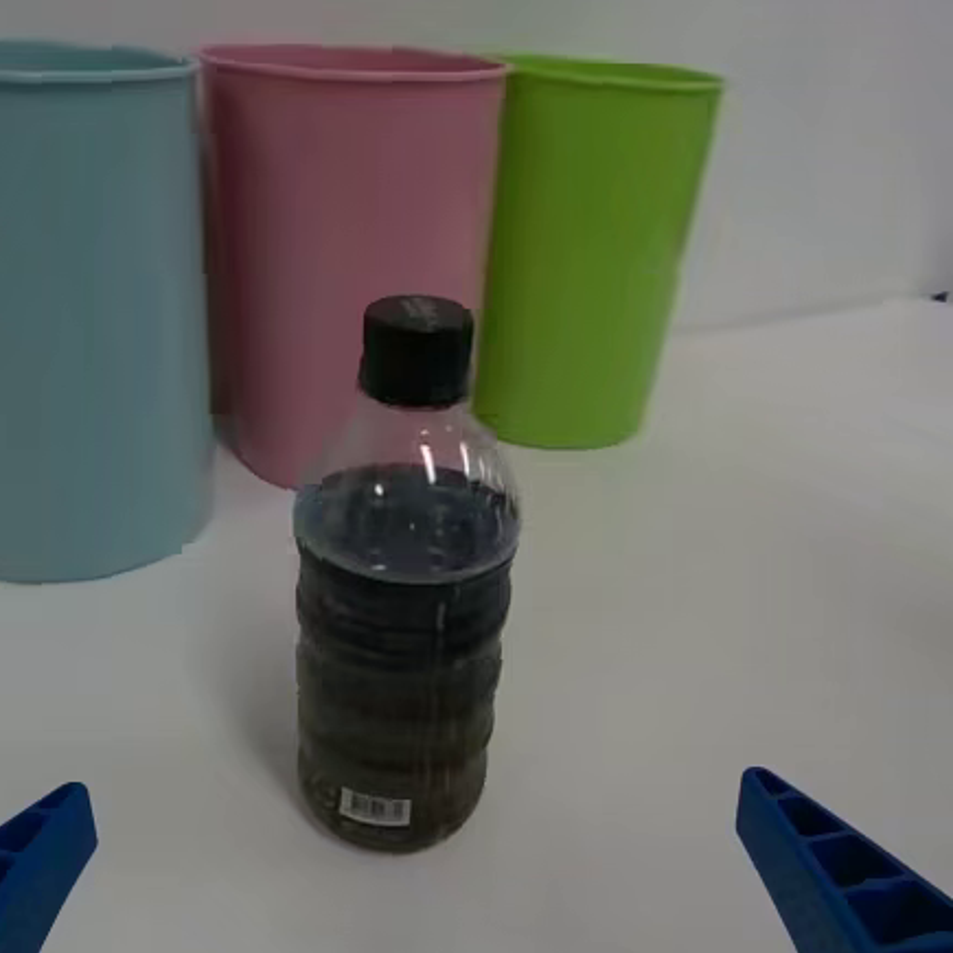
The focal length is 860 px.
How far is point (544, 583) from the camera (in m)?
0.453
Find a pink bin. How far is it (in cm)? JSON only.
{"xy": [336, 250], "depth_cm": 42.8}
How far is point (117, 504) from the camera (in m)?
0.419
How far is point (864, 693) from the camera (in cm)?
38.7
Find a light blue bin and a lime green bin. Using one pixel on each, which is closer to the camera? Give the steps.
Light blue bin: at (38, 316), depth ≈ 35.7 cm
Lime green bin: at (588, 250), depth ≈ 50.6 cm
Compare the depths: 35.7 < 50.6
Closer: light blue bin
